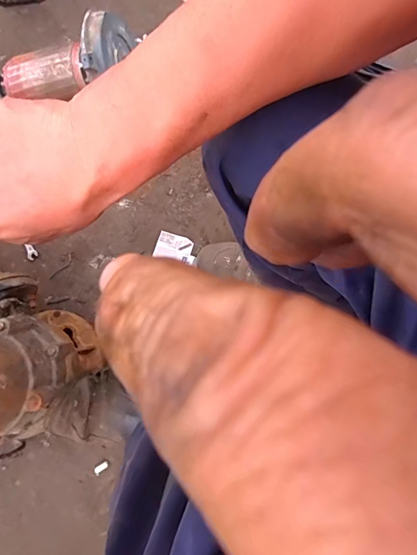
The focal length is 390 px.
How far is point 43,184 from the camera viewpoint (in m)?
0.206

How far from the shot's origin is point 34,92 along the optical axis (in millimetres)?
633

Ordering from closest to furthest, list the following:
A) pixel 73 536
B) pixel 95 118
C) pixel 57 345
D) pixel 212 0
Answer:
pixel 212 0 < pixel 95 118 < pixel 57 345 < pixel 73 536

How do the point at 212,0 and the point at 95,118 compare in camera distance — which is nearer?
the point at 212,0

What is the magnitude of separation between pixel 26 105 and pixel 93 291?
1.734 ft

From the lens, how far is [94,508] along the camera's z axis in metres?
0.680

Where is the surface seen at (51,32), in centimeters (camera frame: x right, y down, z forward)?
(-32.6, -51.1, 73.8)

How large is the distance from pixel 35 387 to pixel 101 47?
0.506 m

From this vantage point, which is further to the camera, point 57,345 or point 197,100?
point 57,345

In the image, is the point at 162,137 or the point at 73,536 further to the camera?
the point at 73,536

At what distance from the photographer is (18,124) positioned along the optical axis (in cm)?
20.7

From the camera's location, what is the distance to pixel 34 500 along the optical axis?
68.8cm

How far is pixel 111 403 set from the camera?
0.568 metres

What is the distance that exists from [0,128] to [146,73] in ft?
0.296

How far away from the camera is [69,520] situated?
682 mm

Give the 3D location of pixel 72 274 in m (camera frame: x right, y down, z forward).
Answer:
(-0.256, -0.009, 0.720)

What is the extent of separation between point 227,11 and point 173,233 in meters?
0.543

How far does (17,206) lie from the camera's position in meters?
0.207

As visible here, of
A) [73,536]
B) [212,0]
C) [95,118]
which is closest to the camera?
[212,0]

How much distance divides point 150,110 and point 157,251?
51.4 cm

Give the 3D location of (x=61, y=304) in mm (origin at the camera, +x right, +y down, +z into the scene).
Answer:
(-271, 45, 708)

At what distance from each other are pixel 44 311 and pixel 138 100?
59.1 cm

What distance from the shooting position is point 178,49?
17.9 cm
